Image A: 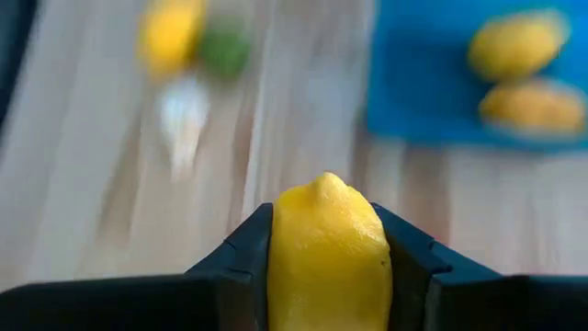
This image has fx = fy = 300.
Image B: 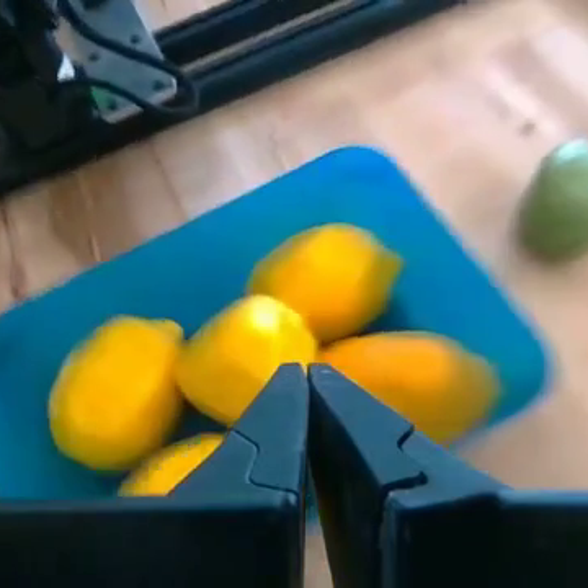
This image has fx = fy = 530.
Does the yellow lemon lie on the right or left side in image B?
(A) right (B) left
B
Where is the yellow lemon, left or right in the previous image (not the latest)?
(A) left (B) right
B
